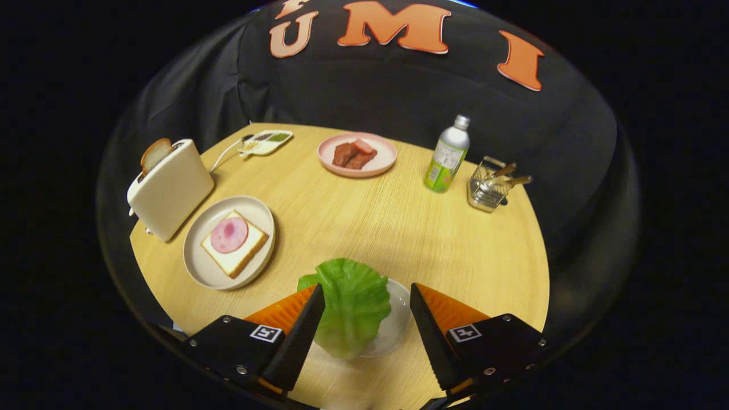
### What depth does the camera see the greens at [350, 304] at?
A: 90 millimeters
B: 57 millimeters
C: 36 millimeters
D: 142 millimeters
D

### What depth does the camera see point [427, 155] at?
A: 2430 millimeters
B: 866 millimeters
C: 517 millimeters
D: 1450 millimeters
C

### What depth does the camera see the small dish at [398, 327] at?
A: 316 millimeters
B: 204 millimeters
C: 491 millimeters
B

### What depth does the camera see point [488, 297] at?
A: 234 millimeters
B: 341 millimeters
A

